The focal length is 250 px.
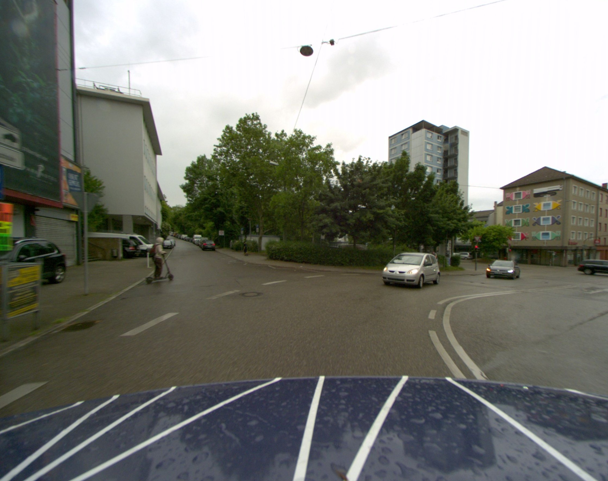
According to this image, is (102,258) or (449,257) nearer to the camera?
(102,258)

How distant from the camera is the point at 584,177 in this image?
135ft

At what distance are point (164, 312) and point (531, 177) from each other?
212ft

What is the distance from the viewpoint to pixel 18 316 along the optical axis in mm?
4748

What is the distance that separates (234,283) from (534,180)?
59513 mm

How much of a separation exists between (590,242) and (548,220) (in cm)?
1301

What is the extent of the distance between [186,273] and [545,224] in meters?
59.8

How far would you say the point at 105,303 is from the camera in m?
7.77

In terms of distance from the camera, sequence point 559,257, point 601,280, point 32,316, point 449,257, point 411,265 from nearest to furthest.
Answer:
1. point 32,316
2. point 411,265
3. point 601,280
4. point 449,257
5. point 559,257

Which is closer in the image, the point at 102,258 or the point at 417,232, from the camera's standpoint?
the point at 102,258

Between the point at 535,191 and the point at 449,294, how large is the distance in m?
53.9

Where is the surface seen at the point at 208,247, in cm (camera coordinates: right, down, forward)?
(-1446, 111, 3895)

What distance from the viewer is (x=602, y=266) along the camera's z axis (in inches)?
945

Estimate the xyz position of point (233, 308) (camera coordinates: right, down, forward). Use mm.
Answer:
(-1899, 1862, 6802)

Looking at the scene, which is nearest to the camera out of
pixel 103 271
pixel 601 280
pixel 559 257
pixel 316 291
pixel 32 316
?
pixel 32 316

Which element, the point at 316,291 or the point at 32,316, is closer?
the point at 32,316

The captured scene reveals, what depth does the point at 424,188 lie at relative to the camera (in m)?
22.4

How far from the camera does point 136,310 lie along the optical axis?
22.8ft

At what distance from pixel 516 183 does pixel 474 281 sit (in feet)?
157

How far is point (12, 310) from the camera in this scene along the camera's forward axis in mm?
4650

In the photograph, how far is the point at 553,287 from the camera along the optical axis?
43.5 feet

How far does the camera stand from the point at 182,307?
7136mm

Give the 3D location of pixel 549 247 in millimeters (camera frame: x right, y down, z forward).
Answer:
(45886, 1293, 42561)
